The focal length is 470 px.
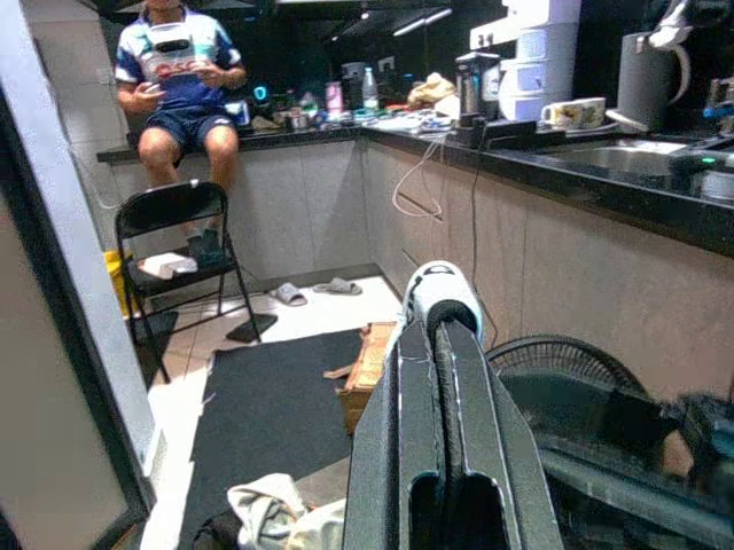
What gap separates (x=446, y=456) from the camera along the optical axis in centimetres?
6.7

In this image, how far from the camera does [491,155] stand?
3.663ft

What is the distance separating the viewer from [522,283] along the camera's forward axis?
106.7 centimetres

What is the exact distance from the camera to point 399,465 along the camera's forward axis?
6.3cm

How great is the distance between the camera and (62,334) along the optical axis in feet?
3.025

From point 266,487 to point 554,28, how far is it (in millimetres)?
1458

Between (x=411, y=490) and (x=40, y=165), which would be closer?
(x=411, y=490)

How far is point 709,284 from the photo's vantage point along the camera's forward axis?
0.609m

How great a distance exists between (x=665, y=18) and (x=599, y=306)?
75.8 centimetres

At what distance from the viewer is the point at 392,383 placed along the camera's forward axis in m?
0.079

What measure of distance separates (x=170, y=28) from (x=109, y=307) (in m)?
1.215

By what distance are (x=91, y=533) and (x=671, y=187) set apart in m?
1.256

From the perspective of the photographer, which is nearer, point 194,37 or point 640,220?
point 640,220

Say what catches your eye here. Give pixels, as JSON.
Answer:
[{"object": "person", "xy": [184, 81]}, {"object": "counter", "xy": [287, 131]}]

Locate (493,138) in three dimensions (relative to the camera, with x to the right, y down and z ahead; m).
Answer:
(0.317, -0.352, 1.196)

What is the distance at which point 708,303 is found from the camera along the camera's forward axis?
0.613 m

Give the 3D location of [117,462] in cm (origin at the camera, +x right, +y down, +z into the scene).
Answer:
(-56.2, 41.7, 103.9)
